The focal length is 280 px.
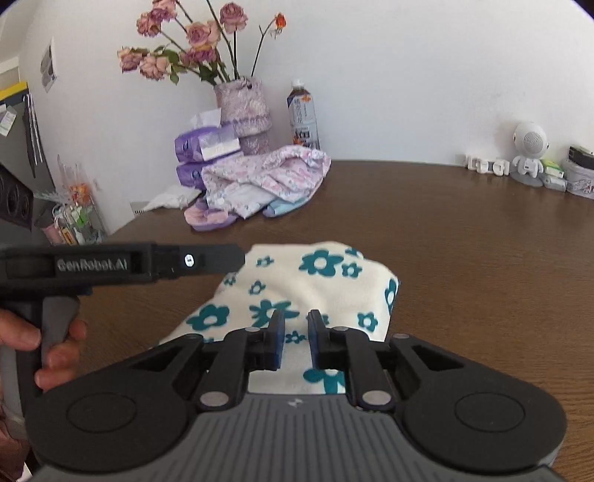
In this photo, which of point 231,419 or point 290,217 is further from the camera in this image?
point 290,217

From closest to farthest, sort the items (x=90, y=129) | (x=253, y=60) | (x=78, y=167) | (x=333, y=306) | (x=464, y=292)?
(x=333, y=306)
(x=464, y=292)
(x=253, y=60)
(x=90, y=129)
(x=78, y=167)

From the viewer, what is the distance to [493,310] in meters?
0.204

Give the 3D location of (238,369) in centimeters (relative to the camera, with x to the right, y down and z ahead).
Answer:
(-1.5, 3.1, 6.7)

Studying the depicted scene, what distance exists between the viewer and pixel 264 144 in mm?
673

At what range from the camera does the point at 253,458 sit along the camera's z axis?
0.039 metres

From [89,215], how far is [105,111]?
800 millimetres

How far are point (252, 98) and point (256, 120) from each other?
58 mm

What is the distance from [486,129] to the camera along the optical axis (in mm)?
467

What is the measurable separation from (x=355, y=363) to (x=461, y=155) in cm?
63.4

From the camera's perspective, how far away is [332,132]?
0.636 m

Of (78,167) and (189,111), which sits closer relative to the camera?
(189,111)

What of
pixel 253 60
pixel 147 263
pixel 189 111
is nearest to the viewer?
pixel 147 263

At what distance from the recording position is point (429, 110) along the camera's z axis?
50.9cm

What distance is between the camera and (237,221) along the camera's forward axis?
0.440 meters

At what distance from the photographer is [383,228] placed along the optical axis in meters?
0.354

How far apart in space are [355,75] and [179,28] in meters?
0.545

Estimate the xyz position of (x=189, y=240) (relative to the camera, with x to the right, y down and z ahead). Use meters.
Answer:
(-0.170, -0.016, 0.414)

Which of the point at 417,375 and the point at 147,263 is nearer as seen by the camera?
the point at 417,375

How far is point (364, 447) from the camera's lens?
41 mm

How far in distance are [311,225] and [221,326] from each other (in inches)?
9.53

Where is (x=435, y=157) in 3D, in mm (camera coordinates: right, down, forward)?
(321, -217, 560)

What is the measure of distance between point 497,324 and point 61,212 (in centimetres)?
214.9
